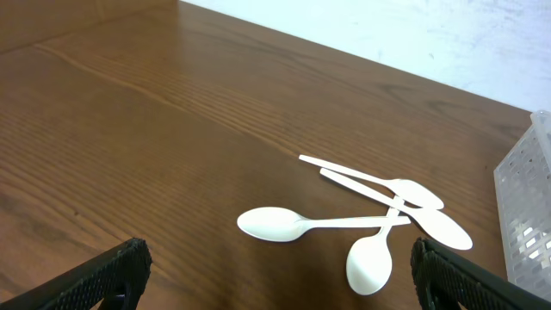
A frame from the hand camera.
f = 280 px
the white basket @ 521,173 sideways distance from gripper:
Right by 0.26 meters.
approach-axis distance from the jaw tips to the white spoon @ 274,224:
0.13 meters.
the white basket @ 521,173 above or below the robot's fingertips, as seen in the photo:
Above.
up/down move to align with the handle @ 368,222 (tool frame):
Down by 0.10 meters.
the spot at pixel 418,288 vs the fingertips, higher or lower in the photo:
Lower.
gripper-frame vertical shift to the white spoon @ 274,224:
Down by 0.09 meters.
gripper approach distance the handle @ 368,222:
0.14 meters.
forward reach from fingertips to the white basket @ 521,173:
0.19 meters.
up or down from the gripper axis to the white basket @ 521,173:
Down.
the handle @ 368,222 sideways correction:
Right by 0.09 meters.
